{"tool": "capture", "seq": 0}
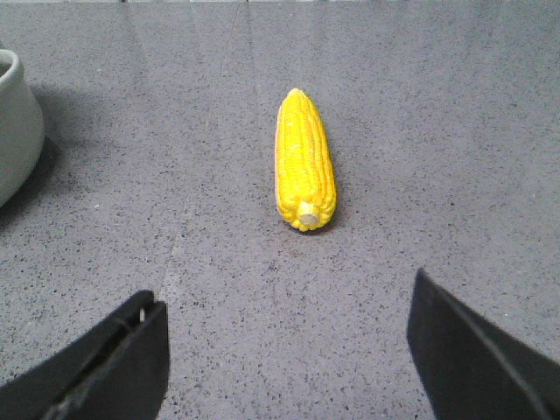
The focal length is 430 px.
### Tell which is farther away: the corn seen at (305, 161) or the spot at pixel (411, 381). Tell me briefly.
That's the corn seen at (305, 161).

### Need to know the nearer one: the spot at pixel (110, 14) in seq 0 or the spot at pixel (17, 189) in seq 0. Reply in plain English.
The spot at pixel (17, 189) in seq 0, by the look of it.

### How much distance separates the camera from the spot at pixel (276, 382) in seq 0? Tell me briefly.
Close to 282 millimeters.

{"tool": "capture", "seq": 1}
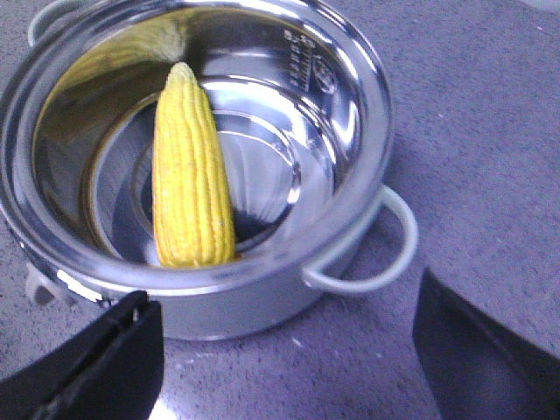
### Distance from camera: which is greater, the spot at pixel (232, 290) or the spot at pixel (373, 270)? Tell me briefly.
The more distant is the spot at pixel (373, 270).

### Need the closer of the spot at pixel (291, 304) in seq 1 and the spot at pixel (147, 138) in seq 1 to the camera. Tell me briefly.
The spot at pixel (291, 304) in seq 1, I think.

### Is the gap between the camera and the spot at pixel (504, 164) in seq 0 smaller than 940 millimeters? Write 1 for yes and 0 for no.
1

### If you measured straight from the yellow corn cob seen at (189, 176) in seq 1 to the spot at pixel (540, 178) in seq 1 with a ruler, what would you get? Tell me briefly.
The distance is about 317 millimeters.

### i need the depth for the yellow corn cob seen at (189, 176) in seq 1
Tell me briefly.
Roughly 285 millimeters from the viewpoint.

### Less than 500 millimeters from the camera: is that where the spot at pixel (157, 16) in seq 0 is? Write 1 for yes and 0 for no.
0

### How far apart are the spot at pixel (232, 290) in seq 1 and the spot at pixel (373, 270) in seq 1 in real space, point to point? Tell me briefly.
~172 millimeters

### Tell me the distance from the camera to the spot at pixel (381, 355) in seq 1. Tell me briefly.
Roughly 325 millimeters.

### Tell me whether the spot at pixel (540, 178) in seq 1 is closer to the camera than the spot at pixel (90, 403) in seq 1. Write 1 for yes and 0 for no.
0

